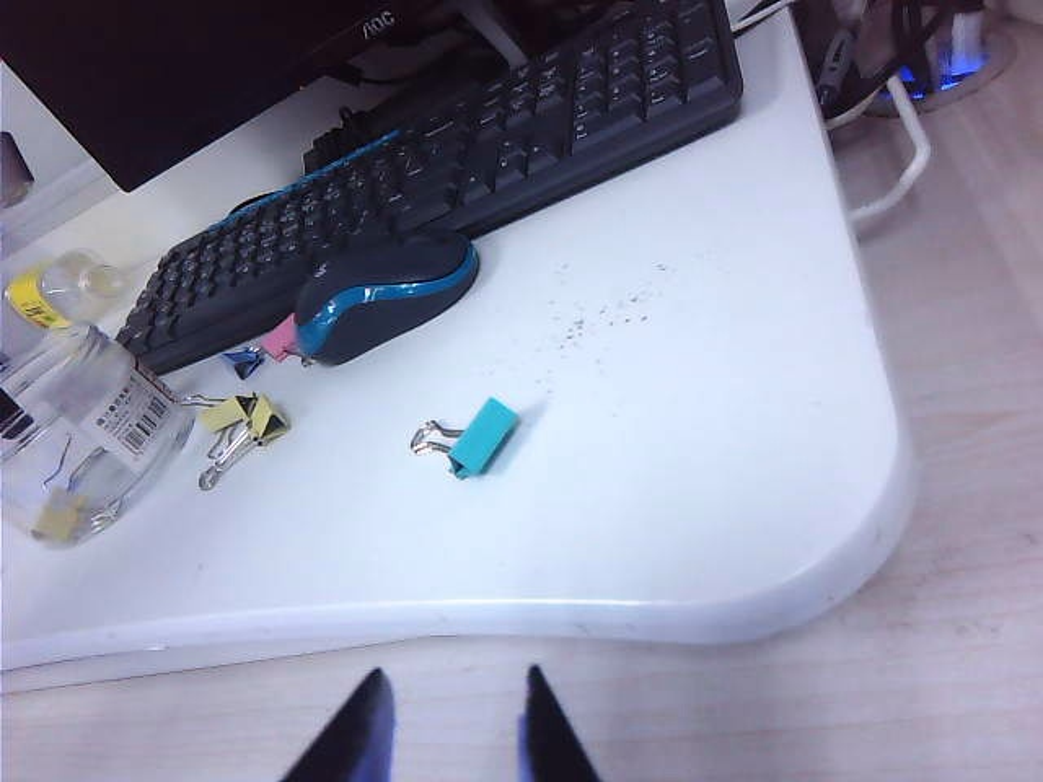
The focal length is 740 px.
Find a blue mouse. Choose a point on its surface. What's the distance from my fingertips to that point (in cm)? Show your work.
Where the fingertips would meet: at (461, 677), depth ≈ 9.6 cm
Blue mouse: at (367, 294), depth ≈ 33.9 cm
Ahead = object depth − fingertip depth = 33.9 − 9.6 = 24.3 cm
Right of the fingertips ≈ -6.6 cm
Down from the fingertips ≈ -8.1 cm
Total distance = √(ahead² + right² + down²) = √(24.3² + (-6.6)² + (-8.1)²) = 26.5 cm
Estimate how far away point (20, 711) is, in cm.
37.5
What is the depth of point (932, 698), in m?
0.190
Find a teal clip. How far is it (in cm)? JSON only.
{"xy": [479, 440], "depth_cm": 24.4}
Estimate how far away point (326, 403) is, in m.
0.343
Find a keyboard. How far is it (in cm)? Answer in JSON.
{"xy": [646, 80], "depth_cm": 36.0}
